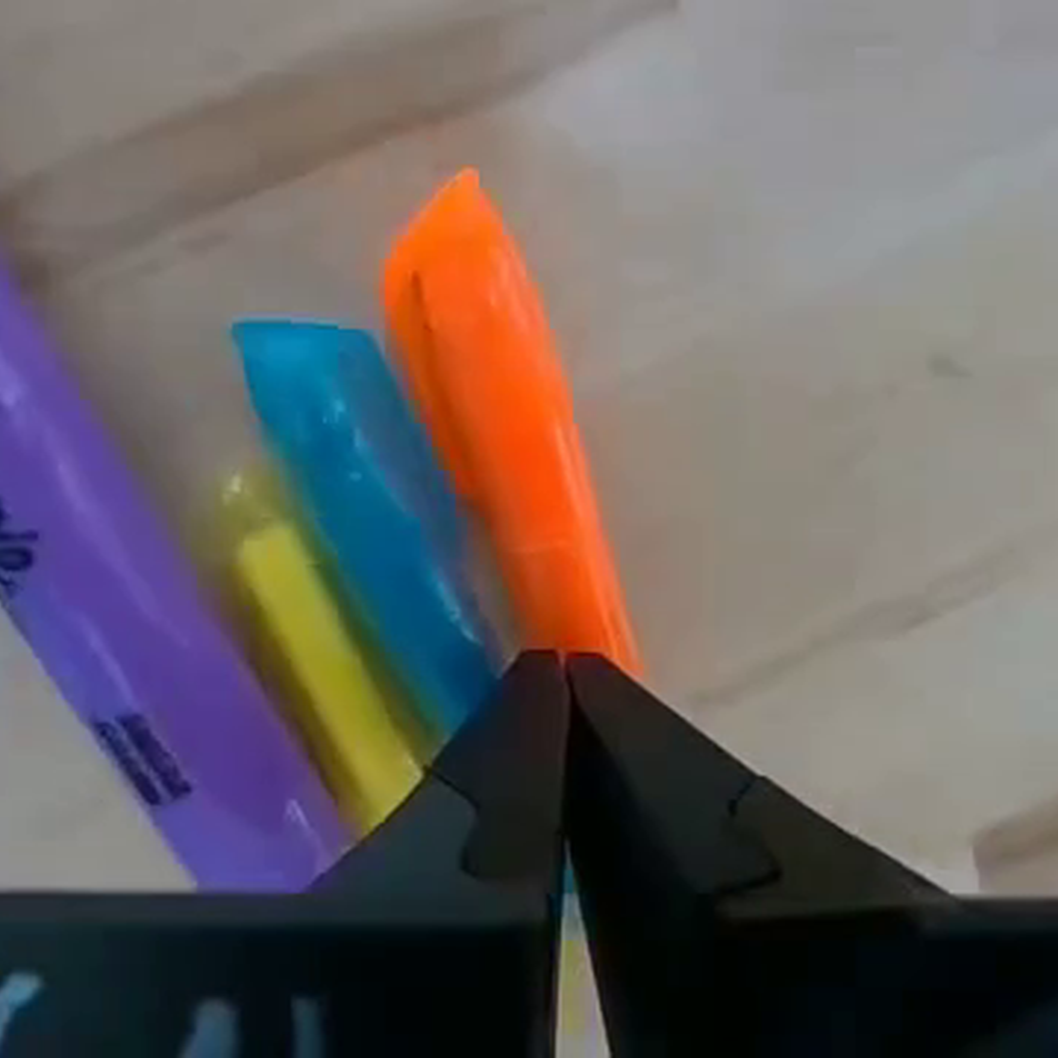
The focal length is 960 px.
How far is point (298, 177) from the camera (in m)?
0.095
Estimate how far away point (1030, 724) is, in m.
0.135
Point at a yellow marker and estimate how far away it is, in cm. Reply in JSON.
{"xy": [339, 703], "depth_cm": 10.7}
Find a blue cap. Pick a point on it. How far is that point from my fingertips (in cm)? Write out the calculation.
Where the fingertips would meet: at (574, 706), depth ~ 11.0 cm
Blue cap: at (345, 430), depth ~ 9.8 cm
Forward = object depth - fingertip depth = 9.8 - 11.0 = -1.2 cm
Right of the fingertips ~ -2.5 cm
Down from the fingertips ~ -3.0 cm
Straight-line distance = sqrt(forward**2 + right**2 + down**2) = sqrt((-1.2)**2 + (-2.5)**2 + (-3.0)**2) = 4.1 cm
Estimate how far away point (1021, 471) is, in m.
0.121
